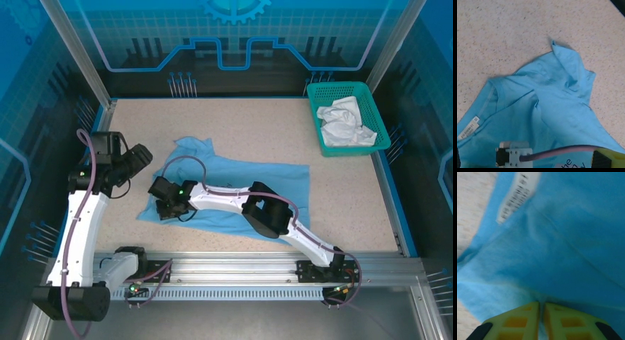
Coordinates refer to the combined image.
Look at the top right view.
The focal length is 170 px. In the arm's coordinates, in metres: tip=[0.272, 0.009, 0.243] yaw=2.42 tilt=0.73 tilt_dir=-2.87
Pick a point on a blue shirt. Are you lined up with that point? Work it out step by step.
Blue shirt: at (556, 120)
Spot straight below the gripper: (468, 127)
Error right in the picture ≈ 0.189 m
Error up in the picture ≈ 0.011 m
Picture right, in the arm's axes = (cos(yaw), sin(yaw)) = (cos(2.42), sin(2.42)) = (-0.751, 0.661)
Picture up, in the arm's axes = (-sin(yaw), cos(yaw)) = (-0.661, -0.751)
Move = error right * picture right + error up * picture up = 0.189 * (-0.751, 0.661) + 0.011 * (-0.661, -0.751) = (-0.149, 0.117) m
Goal = tip + move = (0.272, 0.009) + (-0.149, 0.117) = (0.123, 0.126) m
Length of the move = sqrt((-0.149)^2 + 0.117^2) = 0.189 m
Lined up (within 0.02 m)? 0.189 >= 0.02, so no
